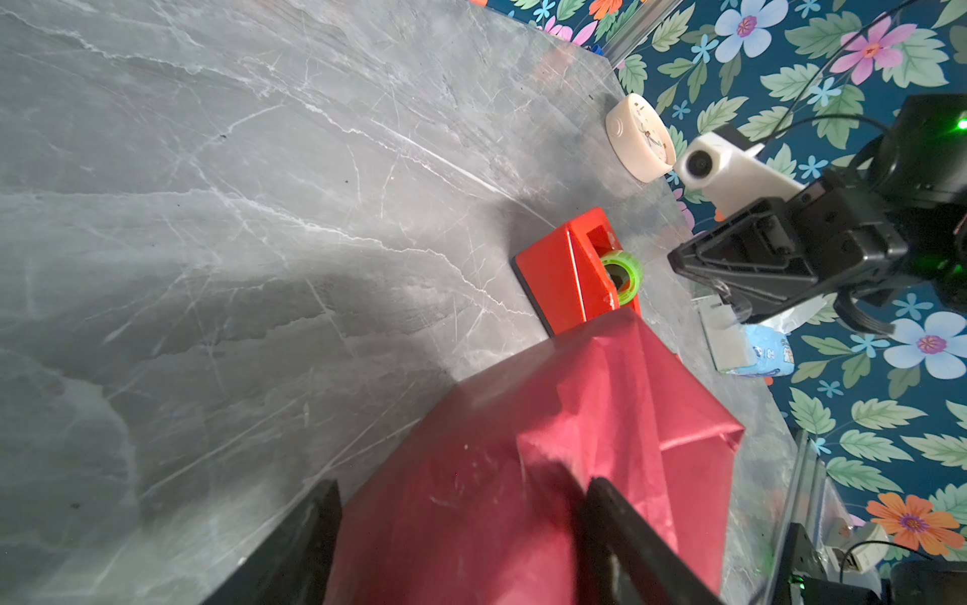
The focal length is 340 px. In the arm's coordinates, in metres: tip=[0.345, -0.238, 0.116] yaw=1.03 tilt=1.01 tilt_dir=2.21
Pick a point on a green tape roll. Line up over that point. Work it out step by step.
Green tape roll: pixel (619, 259)
Where the gripper would land: (461, 500)
Offset right in the picture ~ 0.171 m
Offset up in the picture ~ 0.149 m
Picture right, in the arm's axes = (cos(yaw), sin(yaw)) = (cos(1.03), sin(1.03)) = (0.515, 0.857)
Picture up, in the arm's axes = (-sin(yaw), cos(yaw)) = (-0.857, 0.515)
Move = offset right * picture right + offset up * picture up = 0.171 * (0.515, 0.857) + 0.149 * (-0.857, 0.515) = (-0.040, 0.223) m
Goal = tip + move = (0.345, -0.238) + (-0.040, 0.223) = (0.305, -0.015) m
Length of the move = sqrt((-0.040)**2 + 0.223**2) = 0.227 m
Lined up before the move (within 0.02 m)? 0.227 >= 0.02, so no
